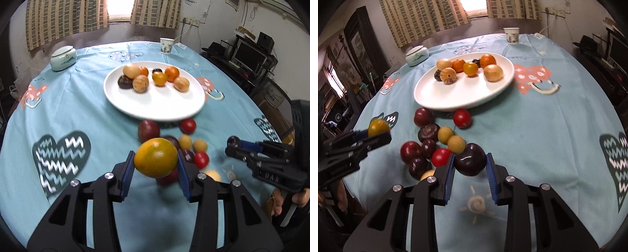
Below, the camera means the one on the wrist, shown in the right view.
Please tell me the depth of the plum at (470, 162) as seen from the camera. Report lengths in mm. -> 105 mm
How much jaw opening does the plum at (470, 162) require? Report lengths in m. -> 0.032 m
